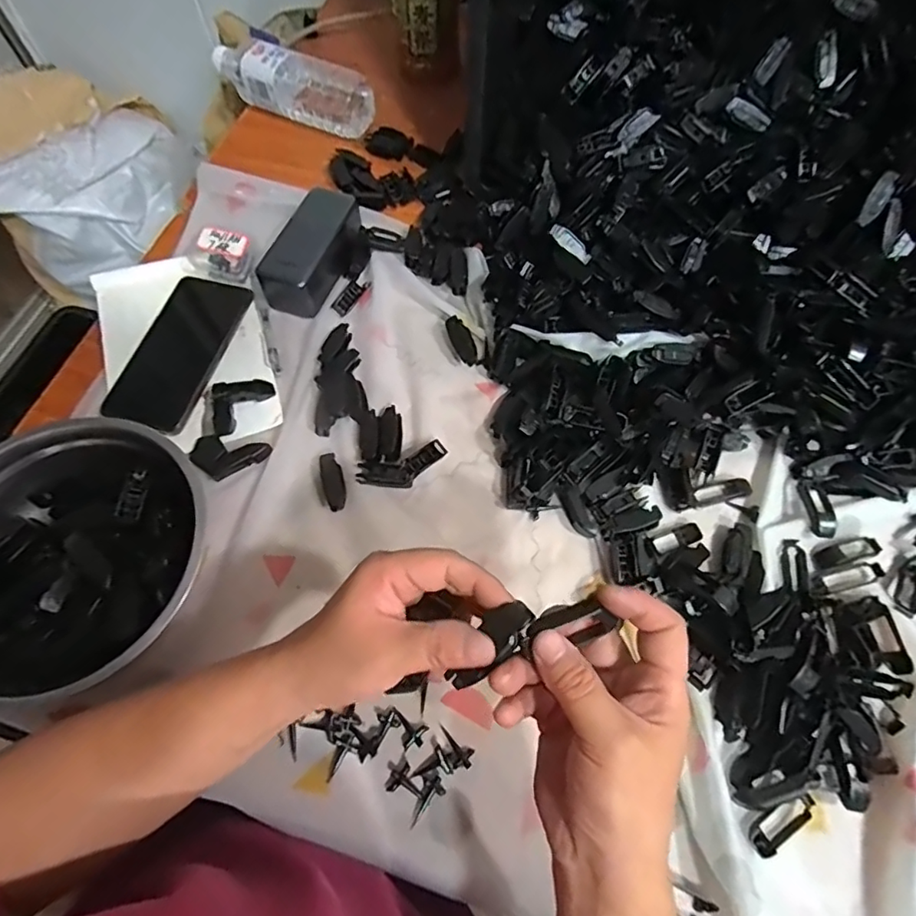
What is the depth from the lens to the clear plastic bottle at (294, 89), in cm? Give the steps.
Edges: (212, 57), (374, 113)
Physical size parallel to the image plane ≈ 20.9 cm
Size in pixels = sqrt((374 - 212)^2 + (113 - 57)^2) = 171 px
Focal length ≈ 530 px
Depth = focal length * physical size / size in pixels = 530 * 20.9 / 171 = 64.8 cm
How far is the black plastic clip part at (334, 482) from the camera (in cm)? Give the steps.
Edges: (327, 453), (337, 511)
Physical size parallel to the image plane ≈ 5.1 cm
Size in pixels = sqrt((337 - 327)^2 + (511 - 453)^2) = 59 px
Depth = focal length * physical size / size in pixels = 530 * 5.1 / 59 = 45.8 cm
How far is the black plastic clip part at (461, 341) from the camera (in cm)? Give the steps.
Edges: (452, 315), (471, 366)
Physical size parallel to the image plane ≈ 5.4 cm
Size in pixels = sqrt((471 - 452)^2 + (366 - 315)^2) = 54 px
Depth = focal length * physical size / size in pixels = 530 * 5.4 / 54 = 53.0 cm
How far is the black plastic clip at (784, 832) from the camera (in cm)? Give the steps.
Edges: (755, 850), (811, 796)
Physical size parallel to the image plane ≈ 5.1 cm
Size in pixels = sqrt((811 - 755)^2 + (850 - 796)^2) = 78 px
Depth = focal length * physical size / size in pixels = 530 * 5.1 / 78 = 34.7 cm
